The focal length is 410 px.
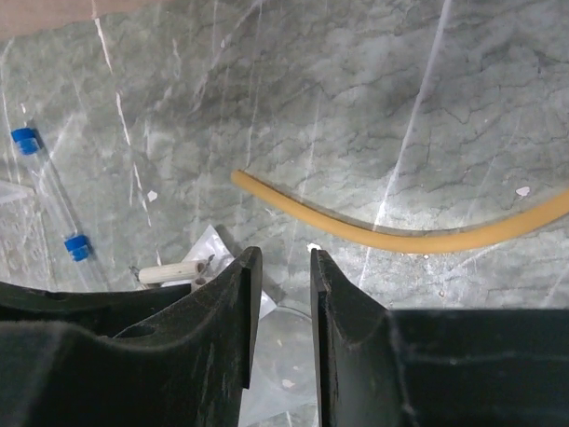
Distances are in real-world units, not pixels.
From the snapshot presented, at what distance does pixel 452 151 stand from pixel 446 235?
0.04 meters

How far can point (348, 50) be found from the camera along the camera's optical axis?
16.6cm

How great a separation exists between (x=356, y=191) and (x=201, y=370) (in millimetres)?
129

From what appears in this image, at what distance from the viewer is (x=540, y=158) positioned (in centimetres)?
14.3

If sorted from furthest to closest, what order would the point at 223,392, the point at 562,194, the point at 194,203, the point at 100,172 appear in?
the point at 100,172
the point at 194,203
the point at 562,194
the point at 223,392

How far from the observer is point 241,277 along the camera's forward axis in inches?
4.55

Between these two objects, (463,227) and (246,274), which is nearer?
(246,274)

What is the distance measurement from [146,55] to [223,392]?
0.19m

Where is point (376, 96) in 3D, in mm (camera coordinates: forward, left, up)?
(166, -39, 49)

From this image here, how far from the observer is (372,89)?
0.546 feet

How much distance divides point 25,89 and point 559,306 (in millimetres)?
340

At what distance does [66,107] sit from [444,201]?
24.3cm

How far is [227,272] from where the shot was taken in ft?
0.39

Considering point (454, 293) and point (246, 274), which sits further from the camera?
point (454, 293)

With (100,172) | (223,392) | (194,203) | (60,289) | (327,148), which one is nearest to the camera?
(223,392)

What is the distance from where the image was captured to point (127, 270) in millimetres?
291

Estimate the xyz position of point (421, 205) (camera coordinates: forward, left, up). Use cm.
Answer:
(17.1, -5.9, 0.3)

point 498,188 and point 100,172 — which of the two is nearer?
point 498,188

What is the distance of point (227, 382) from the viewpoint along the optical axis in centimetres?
9.3

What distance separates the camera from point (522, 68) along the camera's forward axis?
0.14 meters

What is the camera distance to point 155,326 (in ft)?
0.26

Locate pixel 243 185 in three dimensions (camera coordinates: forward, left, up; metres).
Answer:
(0.210, 0.021, 0.015)
